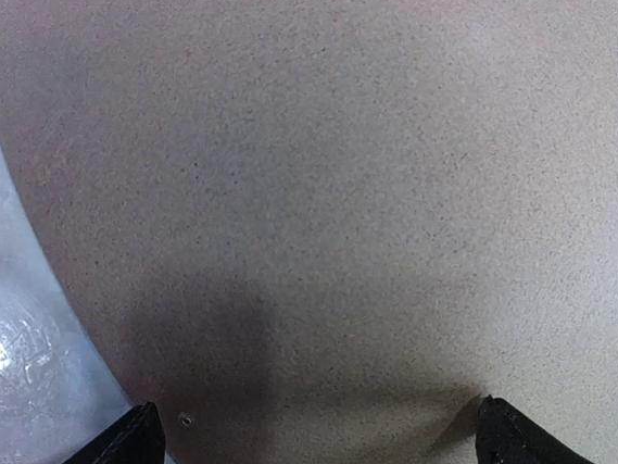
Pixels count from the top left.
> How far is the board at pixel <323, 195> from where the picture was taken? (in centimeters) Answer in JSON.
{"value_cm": 9.8}
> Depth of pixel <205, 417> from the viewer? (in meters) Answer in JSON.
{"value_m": 0.098}
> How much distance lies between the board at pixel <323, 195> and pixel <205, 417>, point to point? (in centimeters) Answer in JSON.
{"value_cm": 7.1}
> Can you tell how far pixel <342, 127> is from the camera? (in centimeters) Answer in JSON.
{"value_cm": 9.8}
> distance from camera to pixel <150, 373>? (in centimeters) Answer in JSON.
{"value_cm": 9.9}
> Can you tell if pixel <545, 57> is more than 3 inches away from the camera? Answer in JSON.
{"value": true}
